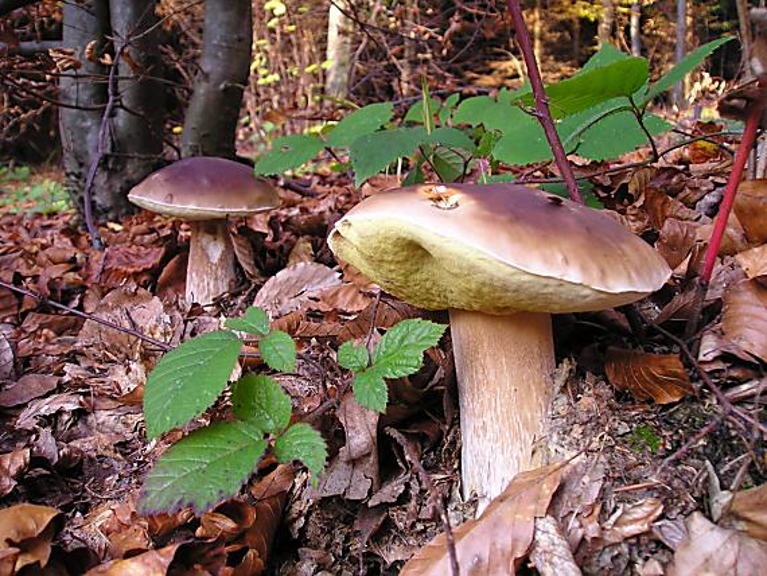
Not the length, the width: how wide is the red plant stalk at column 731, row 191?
0.5 centimeters.
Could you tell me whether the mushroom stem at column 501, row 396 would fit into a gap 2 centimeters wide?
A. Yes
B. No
B. No
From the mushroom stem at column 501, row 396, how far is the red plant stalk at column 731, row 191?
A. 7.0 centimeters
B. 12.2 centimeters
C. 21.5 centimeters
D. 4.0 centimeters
B. 12.2 centimeters
